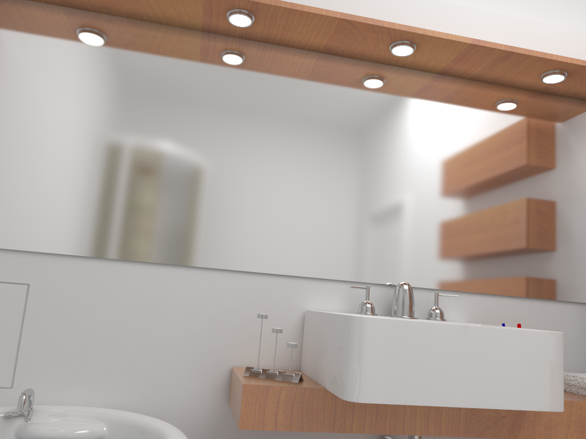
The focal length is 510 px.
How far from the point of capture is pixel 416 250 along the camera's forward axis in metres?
1.97

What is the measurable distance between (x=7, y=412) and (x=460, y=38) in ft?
6.30

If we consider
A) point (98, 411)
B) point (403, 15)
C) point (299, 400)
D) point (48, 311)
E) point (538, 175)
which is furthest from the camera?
point (538, 175)

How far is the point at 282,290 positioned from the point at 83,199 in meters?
0.76

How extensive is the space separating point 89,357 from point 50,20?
3.90 feet

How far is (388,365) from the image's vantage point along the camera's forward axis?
1.32m

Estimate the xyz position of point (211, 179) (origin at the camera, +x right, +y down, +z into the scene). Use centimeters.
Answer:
(-30, -15, 184)

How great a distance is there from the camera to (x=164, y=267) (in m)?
1.77

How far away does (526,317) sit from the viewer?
2.03 metres

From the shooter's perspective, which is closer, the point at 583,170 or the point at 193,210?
the point at 193,210

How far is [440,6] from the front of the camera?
2.00 meters

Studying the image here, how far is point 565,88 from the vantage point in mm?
2133

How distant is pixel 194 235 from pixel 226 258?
5.5 inches

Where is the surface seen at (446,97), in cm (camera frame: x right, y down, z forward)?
(63, -50, 209)

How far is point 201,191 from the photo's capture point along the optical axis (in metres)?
1.83

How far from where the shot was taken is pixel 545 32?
6.84 ft

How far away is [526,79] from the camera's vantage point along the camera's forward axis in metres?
2.08

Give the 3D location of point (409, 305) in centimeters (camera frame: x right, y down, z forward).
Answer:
(42, 31, 181)

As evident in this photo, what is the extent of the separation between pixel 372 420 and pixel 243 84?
1259 mm

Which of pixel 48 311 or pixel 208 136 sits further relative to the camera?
pixel 208 136

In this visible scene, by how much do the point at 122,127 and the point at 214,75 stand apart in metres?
0.39

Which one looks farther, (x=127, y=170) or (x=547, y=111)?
(x=547, y=111)

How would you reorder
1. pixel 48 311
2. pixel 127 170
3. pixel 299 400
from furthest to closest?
pixel 127 170 → pixel 48 311 → pixel 299 400
